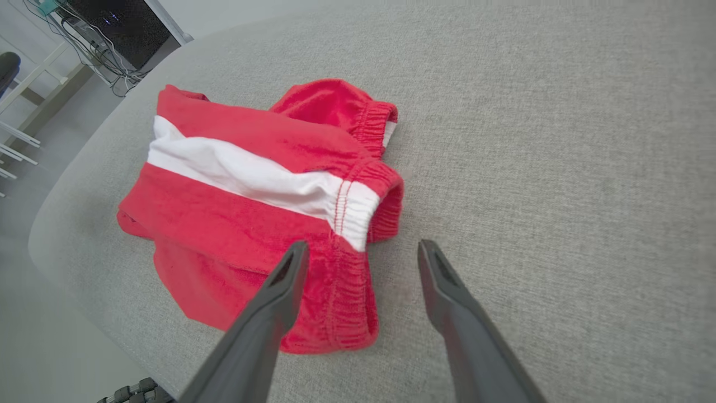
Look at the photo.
For this photo, is the point at [579, 254] or the point at [172, 117] closer to the camera?
=> The point at [579, 254] is closer.
Guess how far the point at [402, 23] is from the lens.
=> The depth is 27.3 centimetres.
Is the point at [76, 106] or the point at [363, 46] the nearer one?
=> The point at [363, 46] is nearer the lens.
Checking: how far is the point at [380, 51] from my camera right now?
=> Roughly 25.6 centimetres.
Guess how far the point at [471, 178] is from the lens.
=> Somewhere near 16.4 centimetres.
How far apart, point to point, are the point at [402, 23] and the point at [471, 178]?
=> Close to 20.7 centimetres.
Measure the straight-line distance from the point at [380, 51] to the point at [363, 46].
=> That's roughly 2.5 centimetres.
